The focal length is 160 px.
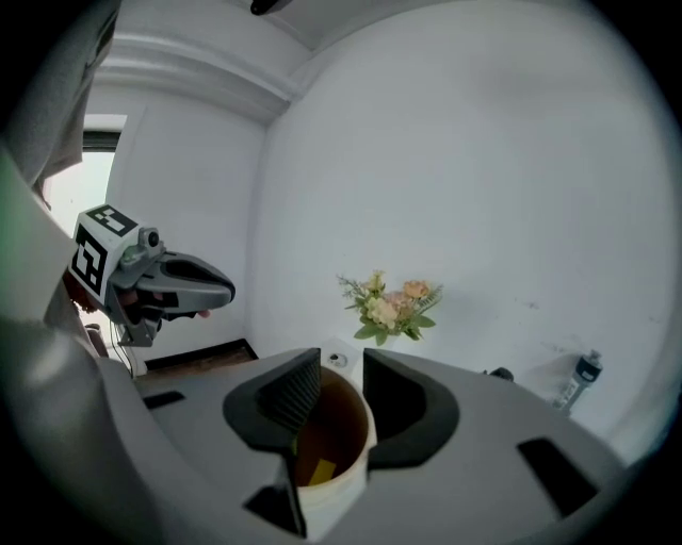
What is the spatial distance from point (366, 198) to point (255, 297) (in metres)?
1.030

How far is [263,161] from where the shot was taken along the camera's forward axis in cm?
101.4

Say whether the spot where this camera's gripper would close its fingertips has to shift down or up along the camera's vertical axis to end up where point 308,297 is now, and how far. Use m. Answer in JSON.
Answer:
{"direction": "down", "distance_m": 0.069}

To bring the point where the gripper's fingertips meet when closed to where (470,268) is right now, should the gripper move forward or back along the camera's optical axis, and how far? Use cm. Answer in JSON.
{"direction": "forward", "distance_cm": 21.9}

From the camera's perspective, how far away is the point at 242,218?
1.107 meters

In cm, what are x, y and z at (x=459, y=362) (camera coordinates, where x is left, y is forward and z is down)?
(-31.4, 33.6, 24.6)

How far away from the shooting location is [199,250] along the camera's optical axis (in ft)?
3.041

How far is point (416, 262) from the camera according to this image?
1.354ft

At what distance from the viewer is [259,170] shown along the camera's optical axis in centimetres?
105.4

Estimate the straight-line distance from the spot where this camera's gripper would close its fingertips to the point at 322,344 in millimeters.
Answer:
499

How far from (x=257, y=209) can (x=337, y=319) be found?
38.36 inches

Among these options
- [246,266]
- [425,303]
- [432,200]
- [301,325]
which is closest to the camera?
[425,303]

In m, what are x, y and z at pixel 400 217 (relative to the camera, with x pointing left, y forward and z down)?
(-0.168, 0.433, -0.150)

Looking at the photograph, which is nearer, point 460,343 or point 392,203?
point 460,343

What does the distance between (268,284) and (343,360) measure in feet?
2.269

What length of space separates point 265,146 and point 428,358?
160.2 cm

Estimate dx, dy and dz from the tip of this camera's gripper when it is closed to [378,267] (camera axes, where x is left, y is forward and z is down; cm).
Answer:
(-12.2, 37.9, -6.1)

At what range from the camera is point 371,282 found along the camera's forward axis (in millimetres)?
359

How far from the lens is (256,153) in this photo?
105.0 cm

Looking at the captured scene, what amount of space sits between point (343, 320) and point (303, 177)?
679mm

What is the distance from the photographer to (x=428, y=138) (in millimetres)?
351

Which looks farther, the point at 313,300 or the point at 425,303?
the point at 313,300

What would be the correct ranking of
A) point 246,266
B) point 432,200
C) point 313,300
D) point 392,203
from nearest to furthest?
point 432,200, point 392,203, point 313,300, point 246,266

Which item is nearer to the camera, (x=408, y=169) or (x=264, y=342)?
(x=408, y=169)

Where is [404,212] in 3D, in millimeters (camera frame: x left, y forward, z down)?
(-179, 425, -164)

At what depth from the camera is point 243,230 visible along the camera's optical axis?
1.132m

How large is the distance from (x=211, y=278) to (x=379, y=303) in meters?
0.276
